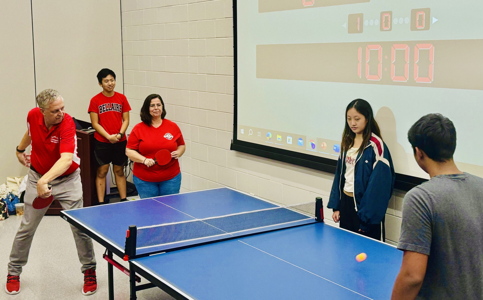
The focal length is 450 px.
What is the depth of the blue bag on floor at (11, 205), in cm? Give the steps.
Edges: (8, 193), (16, 214)
Physical size ≈ 27.3 cm
Size in pixels = √((16 − 8)² + (214 − 193)²) = 22 px
Distance = focal length × physical size ÷ size in pixels = 450 × 27.3 ÷ 22 = 558.4 cm
